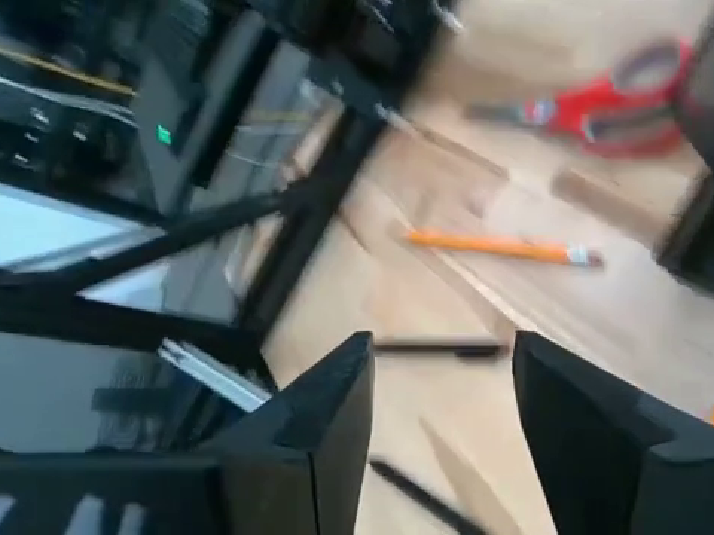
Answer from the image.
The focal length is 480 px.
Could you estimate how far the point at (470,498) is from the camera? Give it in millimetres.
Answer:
316 mm
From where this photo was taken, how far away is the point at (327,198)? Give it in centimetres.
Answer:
52.4 cm
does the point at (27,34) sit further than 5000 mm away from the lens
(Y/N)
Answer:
N
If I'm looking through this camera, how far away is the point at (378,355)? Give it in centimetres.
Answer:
42.2 cm
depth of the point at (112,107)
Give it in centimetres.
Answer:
281.2 cm
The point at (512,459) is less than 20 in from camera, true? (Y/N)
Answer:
Y
